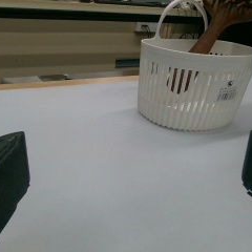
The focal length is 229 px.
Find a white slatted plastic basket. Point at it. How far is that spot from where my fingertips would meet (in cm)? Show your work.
Where the fingertips would meet: pixel (130, 141), depth ≈ 11.4 cm
White slatted plastic basket: pixel (196, 87), depth ≈ 26.8 cm
Ahead = object depth - fingertip depth = 26.8 - 11.4 = 15.4 cm
Right of the fingertips ≈ 9.2 cm
Down from the fingertips ≈ -5.3 cm
Total distance = √(ahead² + right² + down²) = √(15.4² + 9.2² + (-5.3)²) = 18.7 cm
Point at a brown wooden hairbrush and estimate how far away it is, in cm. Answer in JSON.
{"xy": [216, 28], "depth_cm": 29.8}
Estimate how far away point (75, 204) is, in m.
0.19
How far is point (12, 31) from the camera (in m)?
1.24
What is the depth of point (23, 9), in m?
0.95
